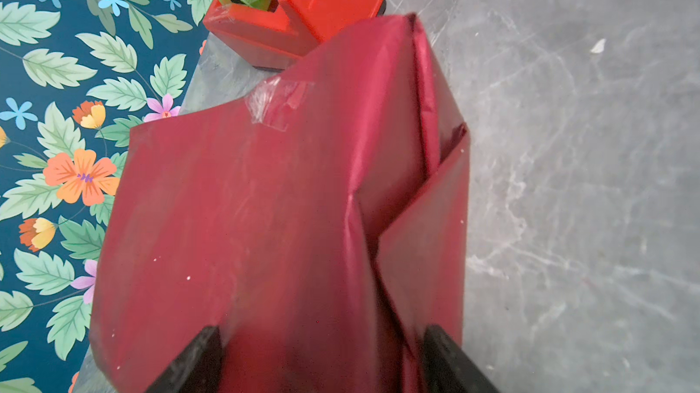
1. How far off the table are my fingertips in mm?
55 mm
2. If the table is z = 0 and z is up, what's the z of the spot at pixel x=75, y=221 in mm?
58 mm
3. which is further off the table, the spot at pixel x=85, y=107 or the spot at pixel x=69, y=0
The spot at pixel x=69, y=0
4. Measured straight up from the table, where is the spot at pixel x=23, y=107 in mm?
151 mm
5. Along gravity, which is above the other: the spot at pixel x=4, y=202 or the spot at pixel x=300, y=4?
The spot at pixel x=4, y=202
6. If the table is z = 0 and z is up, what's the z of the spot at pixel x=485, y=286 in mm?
0 mm
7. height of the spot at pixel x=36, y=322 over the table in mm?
54 mm
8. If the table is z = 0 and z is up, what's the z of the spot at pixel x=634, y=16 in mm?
0 mm
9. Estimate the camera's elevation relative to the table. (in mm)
137 mm
